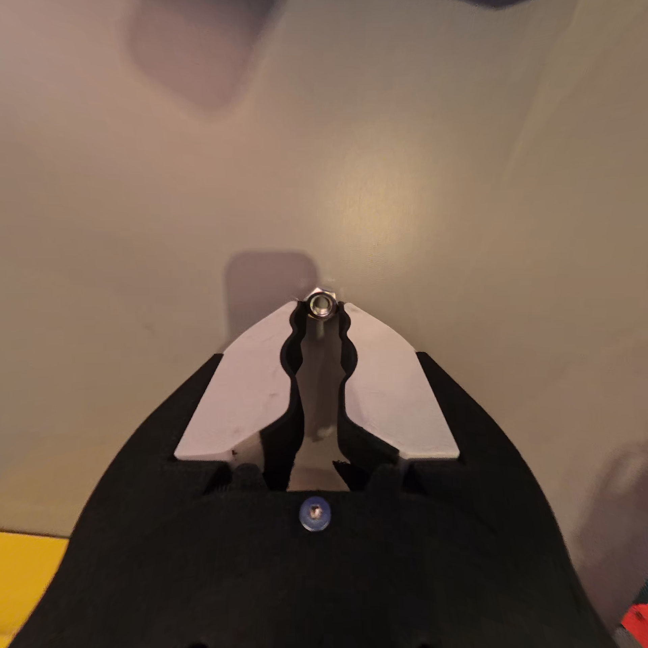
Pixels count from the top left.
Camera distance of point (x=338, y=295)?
14.6 centimeters
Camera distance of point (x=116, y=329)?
15.1 centimeters
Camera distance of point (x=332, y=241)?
13.9 centimeters
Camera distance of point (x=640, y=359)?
15.4 centimeters
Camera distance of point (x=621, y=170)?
12.9 centimeters
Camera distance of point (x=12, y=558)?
17.1 centimeters
